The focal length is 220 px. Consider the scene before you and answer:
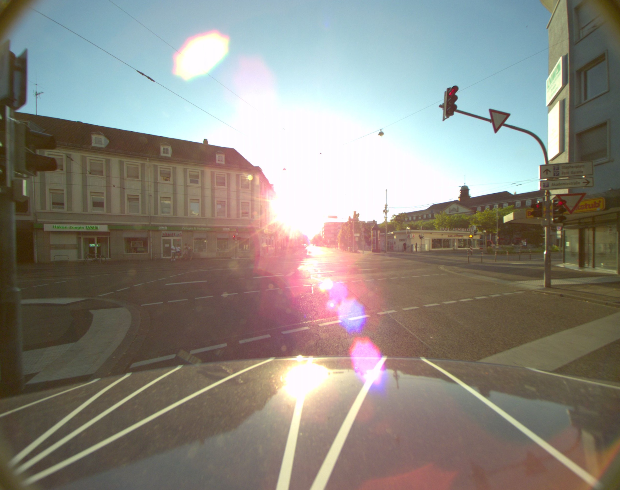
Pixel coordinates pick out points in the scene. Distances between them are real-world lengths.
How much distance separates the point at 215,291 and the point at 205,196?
21.6 metres

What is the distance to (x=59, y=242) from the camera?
68.7ft

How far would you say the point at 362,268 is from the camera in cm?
1421

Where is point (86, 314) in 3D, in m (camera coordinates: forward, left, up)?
(5.55, 5.73, -1.72)

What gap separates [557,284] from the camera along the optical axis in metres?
8.54

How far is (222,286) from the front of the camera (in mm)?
8838

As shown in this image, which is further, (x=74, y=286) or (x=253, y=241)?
(x=253, y=241)

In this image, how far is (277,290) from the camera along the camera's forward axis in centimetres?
788

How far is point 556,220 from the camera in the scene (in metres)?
11.7

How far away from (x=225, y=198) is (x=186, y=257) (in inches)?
333

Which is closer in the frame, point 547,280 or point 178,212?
point 547,280

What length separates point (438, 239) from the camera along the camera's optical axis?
145 feet

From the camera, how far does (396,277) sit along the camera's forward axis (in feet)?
35.1

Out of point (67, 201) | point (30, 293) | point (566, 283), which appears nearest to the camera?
point (30, 293)

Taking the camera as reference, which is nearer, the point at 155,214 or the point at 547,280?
the point at 547,280

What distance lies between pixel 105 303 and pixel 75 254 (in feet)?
73.6

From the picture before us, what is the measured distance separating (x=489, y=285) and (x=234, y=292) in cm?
1007

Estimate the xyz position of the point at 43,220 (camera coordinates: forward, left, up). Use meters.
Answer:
(20.43, 25.15, 2.47)

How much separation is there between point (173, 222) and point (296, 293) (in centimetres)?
2355

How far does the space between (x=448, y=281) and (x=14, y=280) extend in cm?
2059

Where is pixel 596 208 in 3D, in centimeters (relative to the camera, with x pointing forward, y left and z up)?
(848, -1110, 149)

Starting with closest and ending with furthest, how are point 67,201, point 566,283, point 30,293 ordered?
point 30,293
point 566,283
point 67,201

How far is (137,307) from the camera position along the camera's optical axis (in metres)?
6.27
